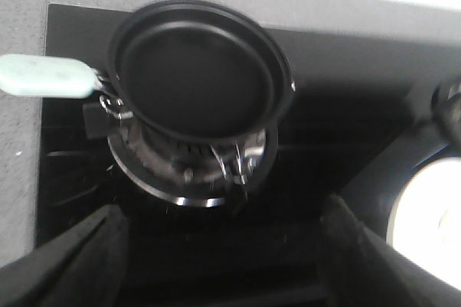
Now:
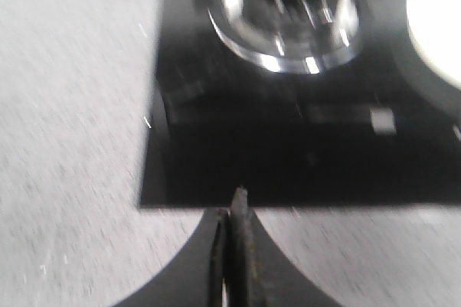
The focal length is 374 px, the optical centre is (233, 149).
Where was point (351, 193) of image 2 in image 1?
out of view
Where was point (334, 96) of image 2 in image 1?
[242, 233]
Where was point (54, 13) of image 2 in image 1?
out of view
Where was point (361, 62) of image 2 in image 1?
[266, 185]
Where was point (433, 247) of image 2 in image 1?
out of view
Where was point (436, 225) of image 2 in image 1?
out of view
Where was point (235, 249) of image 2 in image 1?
on the gripper
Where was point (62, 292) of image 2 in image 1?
out of view
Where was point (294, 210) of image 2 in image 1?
out of view
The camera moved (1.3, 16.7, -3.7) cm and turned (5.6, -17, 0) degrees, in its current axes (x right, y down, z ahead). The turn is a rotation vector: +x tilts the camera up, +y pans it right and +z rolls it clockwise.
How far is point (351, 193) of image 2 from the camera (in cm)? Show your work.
In image 1: out of view, so can't triangulate
Estimated depth ~ 31.0 cm
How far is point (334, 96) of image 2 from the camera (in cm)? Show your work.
In image 1: (242, 233)
Lens distortion: small
Corrected for the turn = (242, 233) rotated by (-5.6, 17, 0) degrees = (359, 278)
Shift in y = 278 - 96 = 182 px
Pixels from centre = 278 - 149 = 129 px
Depth = (focal length * move down - pixels from centre * move ahead) / shift = (374 * 16.7 - 129 * (-3.7)) / 182 = (6245.8 - (-477.3)) / 182 = 6723.1 / 182 = 36.9 cm
